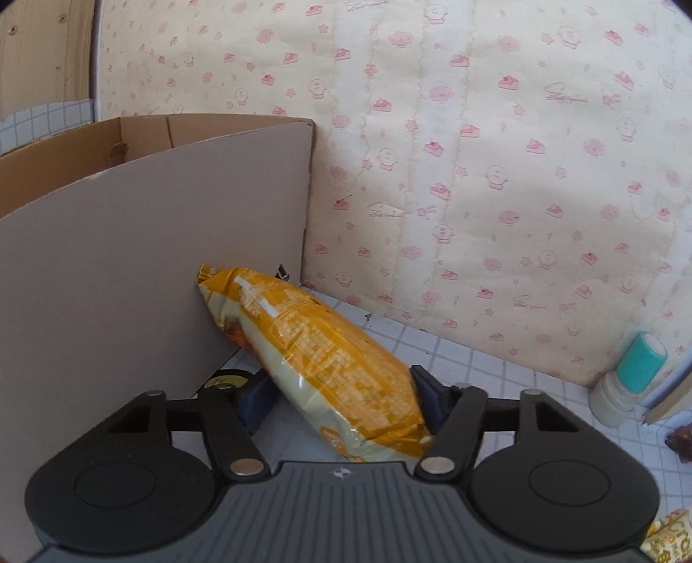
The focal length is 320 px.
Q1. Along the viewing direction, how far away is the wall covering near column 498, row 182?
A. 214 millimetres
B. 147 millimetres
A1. B

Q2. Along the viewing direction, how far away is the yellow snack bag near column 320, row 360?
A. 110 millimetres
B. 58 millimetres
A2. A

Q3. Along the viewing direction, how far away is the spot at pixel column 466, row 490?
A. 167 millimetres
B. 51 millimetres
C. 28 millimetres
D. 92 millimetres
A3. B

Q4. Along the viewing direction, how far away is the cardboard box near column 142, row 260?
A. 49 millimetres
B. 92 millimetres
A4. B

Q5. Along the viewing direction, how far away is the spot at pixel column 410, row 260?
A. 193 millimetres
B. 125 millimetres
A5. A

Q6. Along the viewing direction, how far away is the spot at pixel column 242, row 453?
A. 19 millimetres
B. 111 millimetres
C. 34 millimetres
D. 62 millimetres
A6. D

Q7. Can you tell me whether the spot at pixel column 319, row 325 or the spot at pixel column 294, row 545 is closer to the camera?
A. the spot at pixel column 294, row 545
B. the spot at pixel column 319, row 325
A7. A

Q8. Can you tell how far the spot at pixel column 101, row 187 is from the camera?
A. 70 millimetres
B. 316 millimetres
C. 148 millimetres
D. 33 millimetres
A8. A

